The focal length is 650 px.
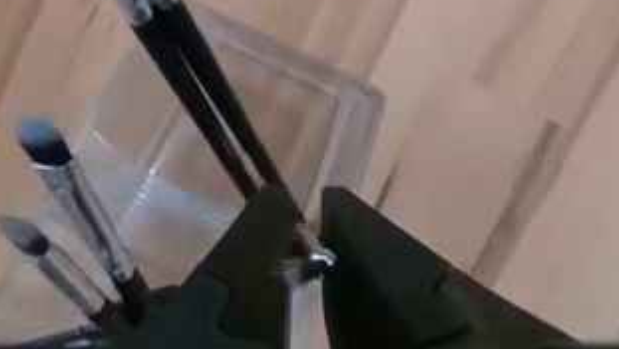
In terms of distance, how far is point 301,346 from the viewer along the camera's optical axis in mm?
233

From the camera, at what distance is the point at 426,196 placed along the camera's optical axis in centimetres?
22.5

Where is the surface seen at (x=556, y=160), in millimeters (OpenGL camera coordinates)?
(82, 5, -224)

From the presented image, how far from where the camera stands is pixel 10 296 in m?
0.228

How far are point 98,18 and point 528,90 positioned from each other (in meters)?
0.149

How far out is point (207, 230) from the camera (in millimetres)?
224

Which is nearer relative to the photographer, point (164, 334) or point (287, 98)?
point (164, 334)

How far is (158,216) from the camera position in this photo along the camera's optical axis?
0.224 m

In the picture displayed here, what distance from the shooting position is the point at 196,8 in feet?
0.708

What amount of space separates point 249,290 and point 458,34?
168mm

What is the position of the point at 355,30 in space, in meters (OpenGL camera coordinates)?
(0.015, 0.049, -0.217)

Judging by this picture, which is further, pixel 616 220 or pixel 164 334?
pixel 616 220

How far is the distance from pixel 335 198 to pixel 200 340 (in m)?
0.043

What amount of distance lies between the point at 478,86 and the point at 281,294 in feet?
0.544

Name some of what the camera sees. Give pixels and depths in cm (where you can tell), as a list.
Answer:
- black brush [186, 62]
- holder [285, 100]: 22.0 cm

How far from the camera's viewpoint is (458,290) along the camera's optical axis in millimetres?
72

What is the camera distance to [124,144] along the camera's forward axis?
0.221 metres
